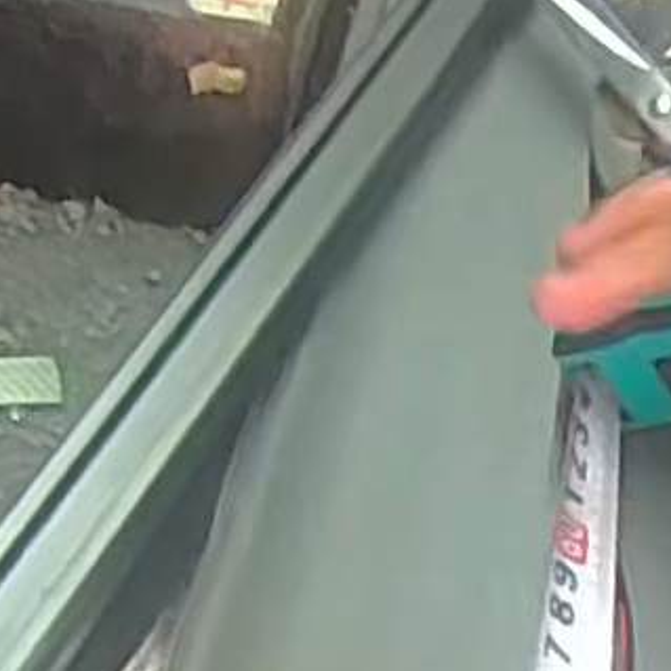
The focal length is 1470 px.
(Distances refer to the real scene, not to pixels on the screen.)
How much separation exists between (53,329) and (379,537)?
0.112m

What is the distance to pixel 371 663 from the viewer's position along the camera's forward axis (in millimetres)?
332

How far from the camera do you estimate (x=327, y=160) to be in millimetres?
399

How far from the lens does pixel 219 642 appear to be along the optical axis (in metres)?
0.331

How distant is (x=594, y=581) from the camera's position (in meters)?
0.334

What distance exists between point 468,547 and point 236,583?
0.058 meters

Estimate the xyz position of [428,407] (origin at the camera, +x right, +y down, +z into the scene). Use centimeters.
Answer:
(2.4, 1.8, 38.2)

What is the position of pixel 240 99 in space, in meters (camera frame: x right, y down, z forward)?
(-0.026, -0.064, 0.397)

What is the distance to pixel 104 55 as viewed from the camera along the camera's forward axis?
0.392 m

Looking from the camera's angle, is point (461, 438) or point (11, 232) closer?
point (461, 438)

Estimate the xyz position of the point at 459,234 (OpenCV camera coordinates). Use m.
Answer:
(0.035, -0.029, 0.416)

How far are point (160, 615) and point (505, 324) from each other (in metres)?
0.127

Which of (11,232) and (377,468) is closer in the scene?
(377,468)

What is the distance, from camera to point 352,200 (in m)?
0.400

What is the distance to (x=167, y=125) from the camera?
40.7 centimetres

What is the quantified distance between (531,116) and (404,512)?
0.474 ft

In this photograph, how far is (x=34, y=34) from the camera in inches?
15.35

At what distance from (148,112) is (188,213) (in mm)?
43

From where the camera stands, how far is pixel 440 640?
0.340 m

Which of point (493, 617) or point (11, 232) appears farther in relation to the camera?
point (11, 232)

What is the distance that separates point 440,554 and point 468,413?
43 mm
